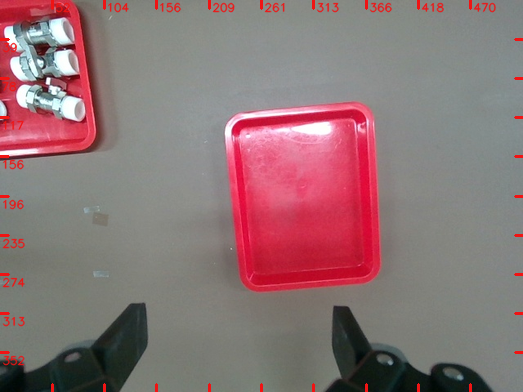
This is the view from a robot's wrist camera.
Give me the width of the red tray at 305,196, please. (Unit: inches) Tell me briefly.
Best guess: 10.4 in.

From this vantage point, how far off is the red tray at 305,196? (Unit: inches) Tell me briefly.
Roughly 23.6 in.

